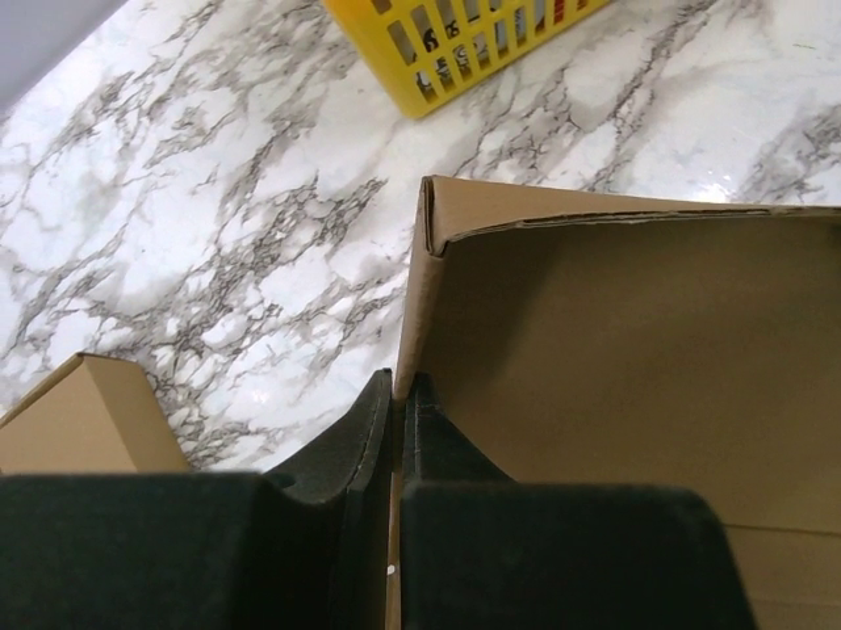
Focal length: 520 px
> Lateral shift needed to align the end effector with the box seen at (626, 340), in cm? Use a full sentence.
The side-to-side move that centers the gripper on the box seen at (626, 340) is 7.1 centimetres to the right.
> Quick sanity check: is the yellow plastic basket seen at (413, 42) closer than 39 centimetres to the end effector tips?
yes
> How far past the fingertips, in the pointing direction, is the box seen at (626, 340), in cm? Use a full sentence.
The forward distance from the fingertips along the tool axis to the box seen at (626, 340) is 1.9 centimetres.
